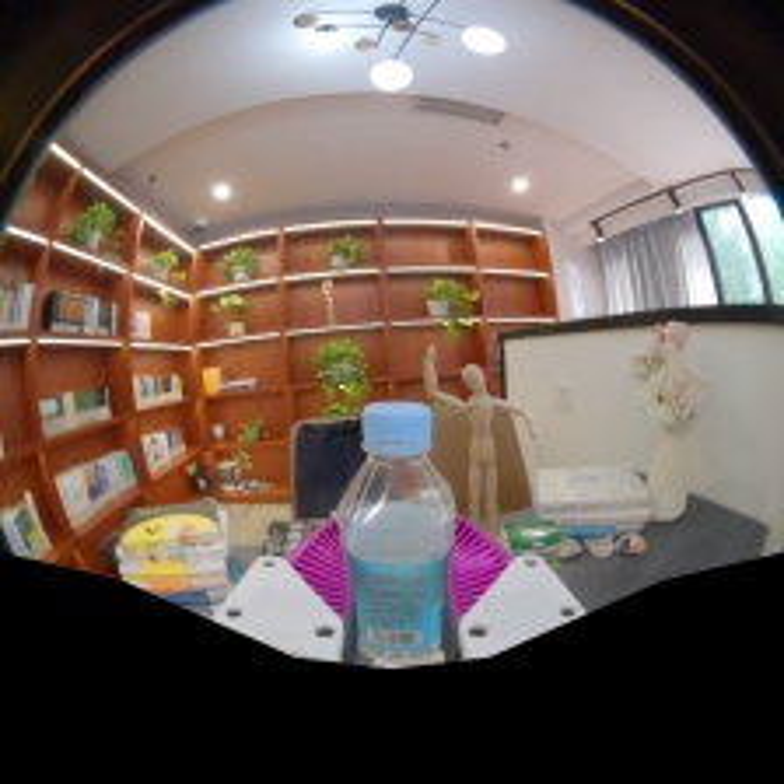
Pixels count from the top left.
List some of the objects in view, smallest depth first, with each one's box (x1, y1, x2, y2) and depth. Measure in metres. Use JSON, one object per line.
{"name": "green snack packet", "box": [504, 518, 564, 553], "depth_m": 0.371}
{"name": "wooden mannequin figure", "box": [424, 346, 536, 539], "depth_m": 0.426}
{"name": "white book stack", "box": [539, 466, 651, 532], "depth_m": 0.432}
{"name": "green potted plant", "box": [150, 248, 186, 284], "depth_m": 1.621}
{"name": "green potted plant", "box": [217, 248, 262, 284], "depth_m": 2.079}
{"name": "green potted plant", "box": [210, 294, 248, 336], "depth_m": 2.173}
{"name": "green potted plant", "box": [326, 234, 364, 273], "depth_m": 2.209}
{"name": "yellow book", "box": [203, 368, 224, 396], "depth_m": 2.250}
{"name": "green potted plant", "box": [312, 340, 371, 416], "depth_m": 2.258}
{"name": "green potted plant", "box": [234, 416, 270, 476], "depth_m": 2.298}
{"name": "wooden bookshelf", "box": [0, 150, 556, 574], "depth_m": 2.332}
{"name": "green potted plant", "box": [427, 280, 480, 343], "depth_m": 2.356}
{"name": "white flower vase", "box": [427, 301, 448, 318], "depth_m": 2.373}

